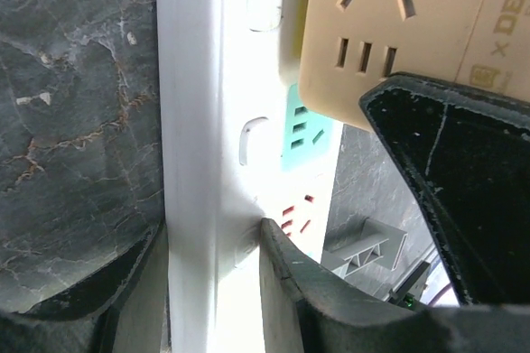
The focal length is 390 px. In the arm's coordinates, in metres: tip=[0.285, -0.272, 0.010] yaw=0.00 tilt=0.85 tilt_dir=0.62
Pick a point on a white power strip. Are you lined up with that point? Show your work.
White power strip: pixel (229, 24)
Where the gripper would land if it went straight down: (210, 228)
Offset right in the image ≈ -0.005 m, after correcting for the viewing angle (in raw pixels, the point is right of the landing spot)
Offset up in the image ≈ 0.073 m
Image right, in the arm's axes = (cos(yaw), sin(yaw)) = (cos(0.00), sin(0.00)) = (1.000, 0.000)
Image up, in the arm's axes = (-sin(yaw), cos(yaw)) = (0.000, 1.000)
Move = offset right * image right + offset up * image up = -0.005 * (1.000, 0.000) + 0.073 * (0.000, 1.000) = (-0.005, 0.073) m
Goal = tip + move = (0.285, -0.272) + (-0.005, 0.073) = (0.280, -0.199) m
Length of the move = sqrt((-0.005)^2 + 0.073^2) = 0.073 m
Lined up (within 0.02 m)? 0.073 >= 0.02, so no
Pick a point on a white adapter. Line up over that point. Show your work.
White adapter: pixel (481, 24)
Where the gripper would land if it went straight down: (210, 228)
Offset right in the image ≈ 0.012 m
Offset up in the image ≈ 0.075 m
Image right, in the arm's axes = (cos(yaw), sin(yaw)) = (cos(0.00), sin(0.00)) = (1.000, 0.000)
Image up, in the arm's axes = (-sin(yaw), cos(yaw)) = (0.000, 1.000)
Move = offset right * image right + offset up * image up = 0.012 * (1.000, 0.000) + 0.075 * (0.000, 1.000) = (0.012, 0.075) m
Goal = tip + move = (0.285, -0.272) + (0.012, 0.075) = (0.297, -0.197) m
Length of the move = sqrt(0.012^2 + 0.075^2) = 0.076 m
Lined up to begin with (within 0.02 m)? 0.076 >= 0.02, so no
